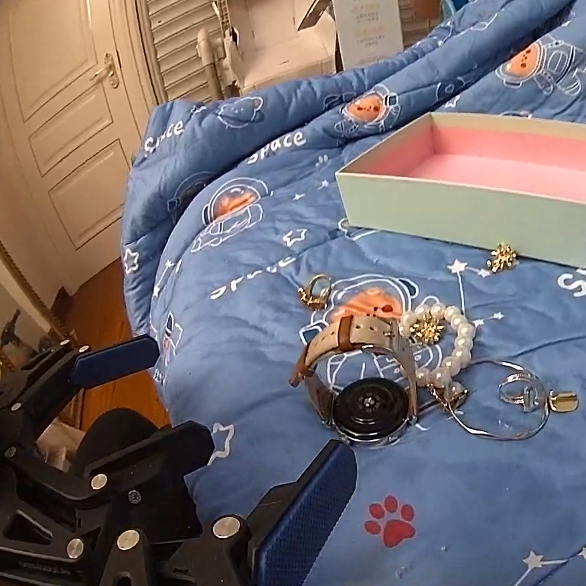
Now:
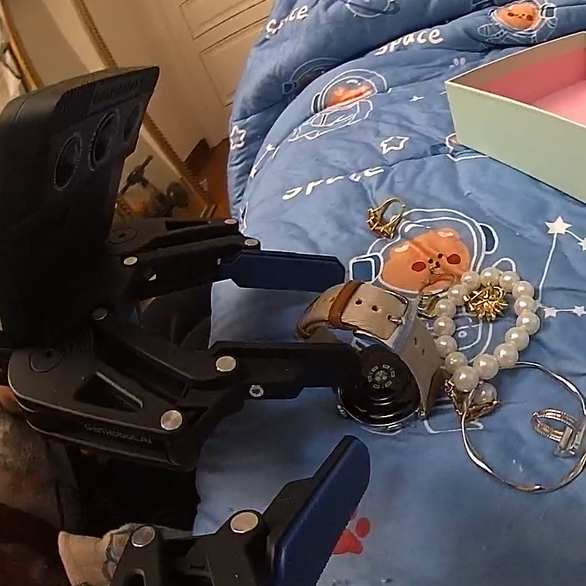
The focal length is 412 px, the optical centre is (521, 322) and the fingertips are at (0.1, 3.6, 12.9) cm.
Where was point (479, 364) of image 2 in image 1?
[446, 365]
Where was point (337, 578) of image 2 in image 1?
[402, 568]
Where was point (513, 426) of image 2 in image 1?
[485, 404]
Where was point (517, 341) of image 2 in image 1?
[465, 344]
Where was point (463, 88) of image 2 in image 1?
[351, 175]
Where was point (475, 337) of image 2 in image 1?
[429, 356]
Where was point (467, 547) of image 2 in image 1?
[495, 494]
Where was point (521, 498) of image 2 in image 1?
[516, 446]
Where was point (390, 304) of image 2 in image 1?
[380, 325]
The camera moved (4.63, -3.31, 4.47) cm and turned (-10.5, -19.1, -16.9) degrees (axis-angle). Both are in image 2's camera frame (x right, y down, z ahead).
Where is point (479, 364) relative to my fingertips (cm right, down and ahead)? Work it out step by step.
Same point in image 1: (446, 365)
Lens distortion: small
Without the rotation = (446, 365) rotated by (10.5, 19.1, 16.9) degrees = (585, 286)
Shift in x = 585 − 479 = 106 px
Pixels from centre = 585 − 521 = 64 px
Depth = (focal length × move right − pixels from centre × move ahead) / shift = (412 × 4.63 − 64 × 4.47) / 106 = (1907.56 − 286.08) / 106 = 1621.48 / 106 = 15.3 cm
Right of the camera = (x − centre x) × depth / focal length = (479 − 521) × 15.3 / 412 = -1.6 cm
Down from the camera = (y − centre y) × depth / focal length = (364 − 322) × 15.3 / 412 = 1.6 cm
From the fingertips = (right, down, depth) − fingertips = (-1.6, 1.6, 15.3) − (0.1, 3.6, 12.9) = (-1.7, -2.0, 2.4) cm
Would the fingertips close on that exact spot? no
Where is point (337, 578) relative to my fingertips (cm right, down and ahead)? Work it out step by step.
Same point in image 1: (402, 568)
Lens distortion: too large to triangulate
Estimated depth ≈ 11.5 cm
Right of the camera ≈ -6.5 cm
Down from the camera ≈ 9.1 cm
From the fingertips = (right, down, depth) − fingertips = (-6.5, 9.1, 11.5) − (0.1, 3.6, 12.9) = (-6.6, 5.5, -1.4) cm
Would the fingertips close on that exact spot? no
